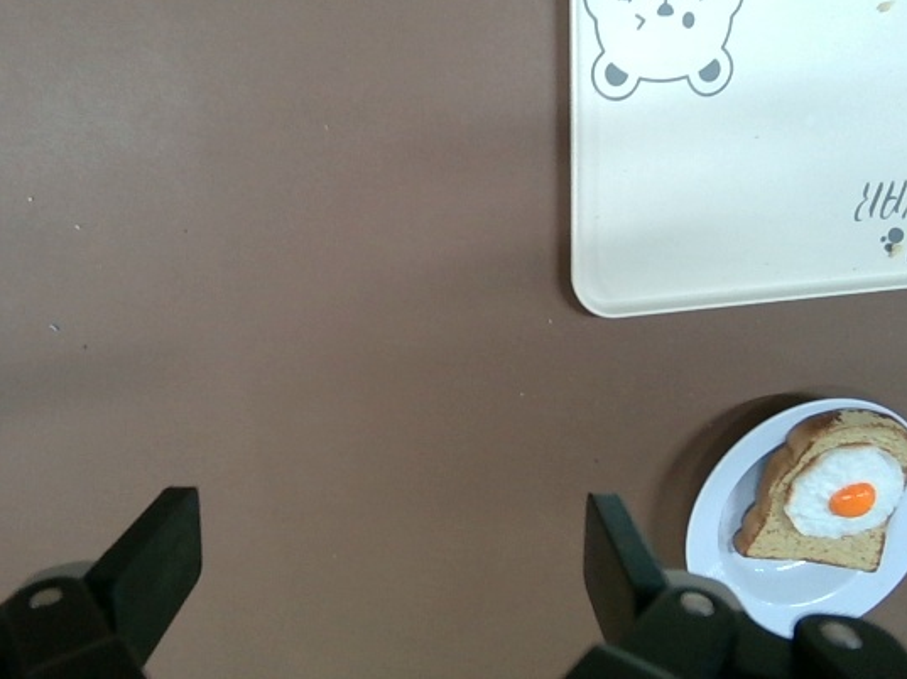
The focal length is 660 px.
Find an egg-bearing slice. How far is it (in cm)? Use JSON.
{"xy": [845, 494], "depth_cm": 49.6}
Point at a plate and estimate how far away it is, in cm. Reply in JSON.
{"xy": [777, 593], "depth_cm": 55.0}
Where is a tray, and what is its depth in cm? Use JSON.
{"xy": [771, 114], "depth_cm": 47.3}
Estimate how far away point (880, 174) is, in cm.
49.7
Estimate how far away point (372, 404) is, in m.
0.481
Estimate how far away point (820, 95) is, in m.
0.475
